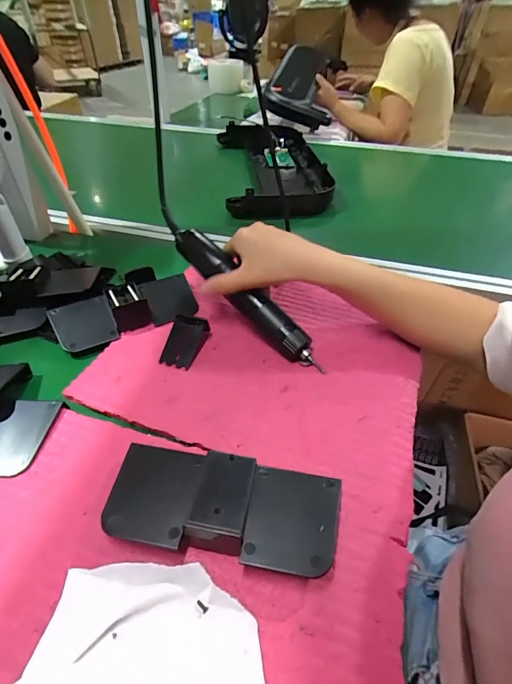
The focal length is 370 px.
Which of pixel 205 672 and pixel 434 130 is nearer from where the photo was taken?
pixel 205 672

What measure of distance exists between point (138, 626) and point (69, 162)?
62.62 inches

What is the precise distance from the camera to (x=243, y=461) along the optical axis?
0.28 metres

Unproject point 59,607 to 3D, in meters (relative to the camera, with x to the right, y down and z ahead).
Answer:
(-0.123, 0.166, 0.233)

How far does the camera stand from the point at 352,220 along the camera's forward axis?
0.68 m

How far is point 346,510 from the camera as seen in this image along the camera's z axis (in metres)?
0.28

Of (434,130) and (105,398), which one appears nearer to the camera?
(105,398)

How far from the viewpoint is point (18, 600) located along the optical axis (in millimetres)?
237

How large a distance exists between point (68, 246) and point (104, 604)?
0.51 metres

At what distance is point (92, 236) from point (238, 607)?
1.842 ft

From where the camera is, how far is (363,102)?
1366 millimetres

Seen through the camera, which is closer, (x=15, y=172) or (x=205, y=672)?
(x=205, y=672)

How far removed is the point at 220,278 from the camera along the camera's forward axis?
39.8 centimetres

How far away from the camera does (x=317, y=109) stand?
1.01m

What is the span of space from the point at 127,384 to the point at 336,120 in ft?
3.30

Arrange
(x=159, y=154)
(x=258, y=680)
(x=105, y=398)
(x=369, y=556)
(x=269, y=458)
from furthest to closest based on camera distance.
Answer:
(x=159, y=154) > (x=105, y=398) > (x=269, y=458) > (x=369, y=556) > (x=258, y=680)

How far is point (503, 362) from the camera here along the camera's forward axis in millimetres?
347

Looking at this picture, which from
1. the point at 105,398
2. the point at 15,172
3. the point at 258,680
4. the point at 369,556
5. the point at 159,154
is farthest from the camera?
the point at 15,172

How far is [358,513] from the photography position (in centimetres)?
28.2

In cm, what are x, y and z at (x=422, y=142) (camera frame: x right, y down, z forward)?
(52.0, -62.2, 116.9)

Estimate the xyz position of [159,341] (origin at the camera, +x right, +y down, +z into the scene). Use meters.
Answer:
(-0.108, -0.001, 0.416)

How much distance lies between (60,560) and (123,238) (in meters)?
0.49

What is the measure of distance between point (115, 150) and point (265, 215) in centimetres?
90.7
